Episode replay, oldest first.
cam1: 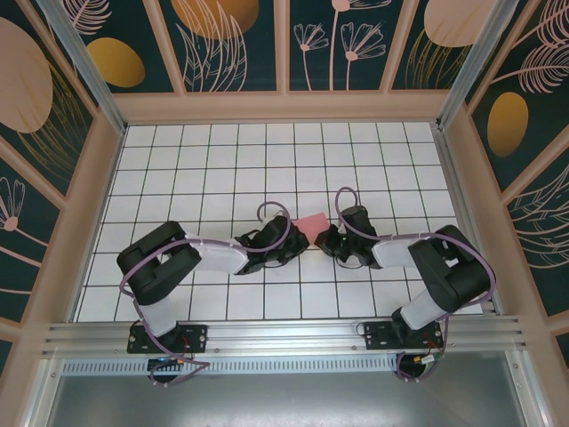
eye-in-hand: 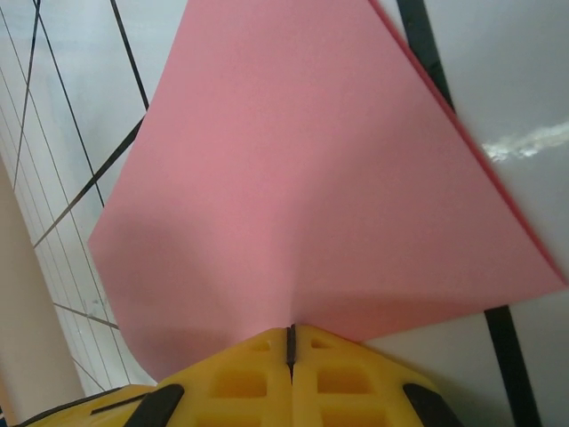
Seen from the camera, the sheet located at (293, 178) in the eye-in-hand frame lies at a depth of 3.2 inches.
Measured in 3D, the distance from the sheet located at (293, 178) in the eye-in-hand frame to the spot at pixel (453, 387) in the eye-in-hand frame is 2.1 inches.
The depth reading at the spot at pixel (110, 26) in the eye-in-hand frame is 5.2 inches.
